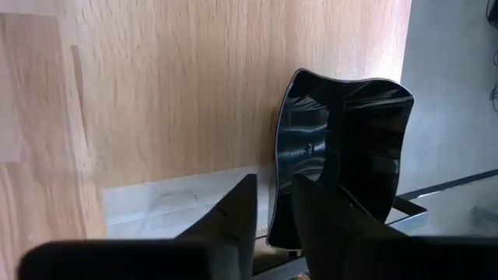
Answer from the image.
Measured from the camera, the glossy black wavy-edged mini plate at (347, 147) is 150 millimeters away.
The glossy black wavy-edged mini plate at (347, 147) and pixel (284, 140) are 41 millimeters apart.
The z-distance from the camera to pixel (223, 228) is 61 millimeters.
